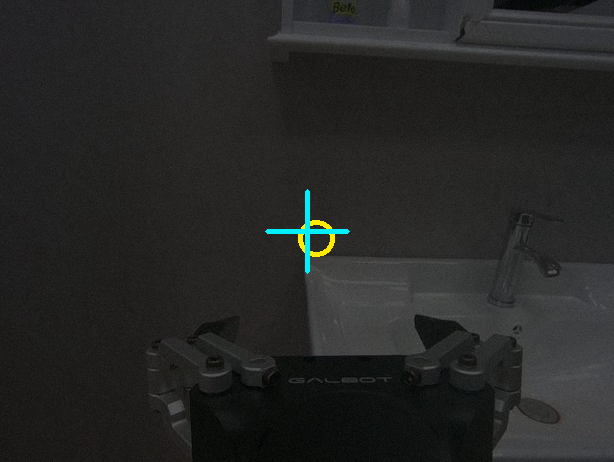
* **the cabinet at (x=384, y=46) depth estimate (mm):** 564
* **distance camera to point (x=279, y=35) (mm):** 558
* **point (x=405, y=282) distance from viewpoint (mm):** 745
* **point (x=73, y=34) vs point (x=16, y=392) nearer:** point (x=73, y=34)
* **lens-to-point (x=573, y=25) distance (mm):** 574
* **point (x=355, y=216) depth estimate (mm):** 748
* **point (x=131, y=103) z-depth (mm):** 673
